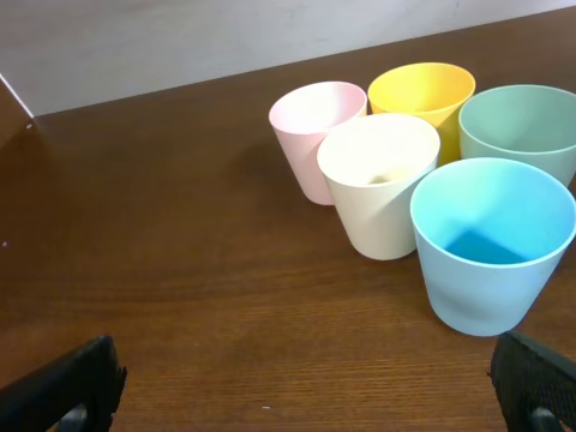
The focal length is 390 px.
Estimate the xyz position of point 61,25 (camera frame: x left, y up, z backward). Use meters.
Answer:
(0.335, 0.283, -0.596)

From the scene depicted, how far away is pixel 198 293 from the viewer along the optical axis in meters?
0.31

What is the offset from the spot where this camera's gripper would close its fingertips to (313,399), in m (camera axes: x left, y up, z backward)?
(-0.010, -0.073, -0.131)

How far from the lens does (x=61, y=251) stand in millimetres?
396

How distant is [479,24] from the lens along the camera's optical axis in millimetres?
530

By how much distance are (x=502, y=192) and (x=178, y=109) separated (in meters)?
0.48

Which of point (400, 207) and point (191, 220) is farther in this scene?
point (191, 220)

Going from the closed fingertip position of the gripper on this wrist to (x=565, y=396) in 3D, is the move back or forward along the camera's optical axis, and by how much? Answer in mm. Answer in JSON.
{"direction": "back", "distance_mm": 28}

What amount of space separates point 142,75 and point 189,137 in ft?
0.69

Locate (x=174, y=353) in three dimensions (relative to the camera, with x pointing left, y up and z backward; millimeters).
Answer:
(78, -96, -275)

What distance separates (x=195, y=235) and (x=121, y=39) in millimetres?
407

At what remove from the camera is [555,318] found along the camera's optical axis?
0.719ft

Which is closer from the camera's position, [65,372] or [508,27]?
[65,372]

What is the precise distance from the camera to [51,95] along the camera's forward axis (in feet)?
2.21

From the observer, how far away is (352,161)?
28.6 cm

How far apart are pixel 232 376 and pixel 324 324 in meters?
0.07

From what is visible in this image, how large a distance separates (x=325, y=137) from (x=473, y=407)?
0.19 metres

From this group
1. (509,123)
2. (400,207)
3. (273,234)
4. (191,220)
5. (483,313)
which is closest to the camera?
(483,313)

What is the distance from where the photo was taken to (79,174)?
505 mm

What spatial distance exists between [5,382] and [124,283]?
0.339ft

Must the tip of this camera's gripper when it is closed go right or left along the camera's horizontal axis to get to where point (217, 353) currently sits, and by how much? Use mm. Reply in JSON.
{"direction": "left", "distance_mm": 52}

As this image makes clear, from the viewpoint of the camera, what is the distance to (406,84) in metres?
0.31

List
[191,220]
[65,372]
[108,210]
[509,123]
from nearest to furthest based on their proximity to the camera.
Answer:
1. [65,372]
2. [509,123]
3. [191,220]
4. [108,210]

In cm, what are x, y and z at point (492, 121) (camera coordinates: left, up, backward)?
(-14.6, 6.7, -26.7)

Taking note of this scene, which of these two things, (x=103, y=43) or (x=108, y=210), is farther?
(x=103, y=43)

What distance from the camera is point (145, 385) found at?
263 millimetres

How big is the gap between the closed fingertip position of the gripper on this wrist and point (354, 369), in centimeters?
15.3
